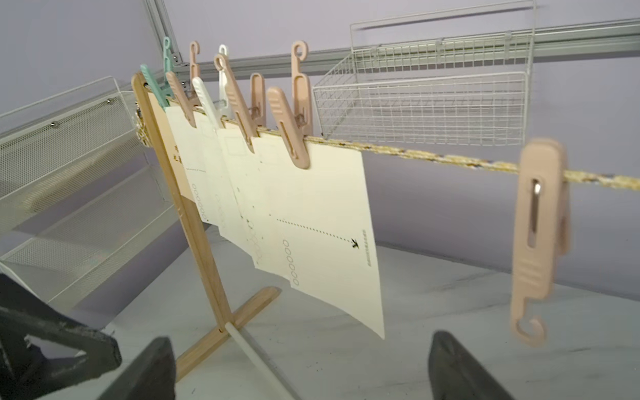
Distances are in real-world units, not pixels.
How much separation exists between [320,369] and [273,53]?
54.6cm

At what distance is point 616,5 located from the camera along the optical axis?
42.4cm

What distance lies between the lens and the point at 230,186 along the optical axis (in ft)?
1.103

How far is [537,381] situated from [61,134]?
0.859 m

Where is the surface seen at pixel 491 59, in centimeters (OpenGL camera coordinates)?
(25.1, 19.5, -50.8)

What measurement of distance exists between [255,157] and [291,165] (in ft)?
0.138

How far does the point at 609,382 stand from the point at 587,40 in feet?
1.366

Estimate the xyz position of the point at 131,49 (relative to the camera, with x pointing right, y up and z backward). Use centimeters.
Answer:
(-43.0, 32.0, -72.4)

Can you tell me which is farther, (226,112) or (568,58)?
(568,58)

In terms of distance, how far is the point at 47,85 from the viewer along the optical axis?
601 mm

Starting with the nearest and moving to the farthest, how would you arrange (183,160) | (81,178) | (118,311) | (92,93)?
(183,160), (81,178), (92,93), (118,311)

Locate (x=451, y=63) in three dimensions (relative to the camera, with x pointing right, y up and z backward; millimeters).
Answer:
(204, 200, -534)

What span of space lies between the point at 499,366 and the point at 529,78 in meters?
0.384

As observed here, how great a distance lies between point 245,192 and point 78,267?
0.558 m

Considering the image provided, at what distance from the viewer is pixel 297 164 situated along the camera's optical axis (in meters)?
0.238

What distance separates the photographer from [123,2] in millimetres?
692

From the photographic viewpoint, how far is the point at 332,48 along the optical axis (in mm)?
615

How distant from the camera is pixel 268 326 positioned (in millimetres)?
664

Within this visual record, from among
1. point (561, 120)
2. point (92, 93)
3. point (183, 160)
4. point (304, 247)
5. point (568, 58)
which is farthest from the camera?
point (92, 93)

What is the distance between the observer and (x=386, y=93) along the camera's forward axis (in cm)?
60.5

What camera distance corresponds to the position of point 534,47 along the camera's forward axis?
476mm

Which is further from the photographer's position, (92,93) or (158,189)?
(158,189)

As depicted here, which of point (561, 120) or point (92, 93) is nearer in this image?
point (561, 120)
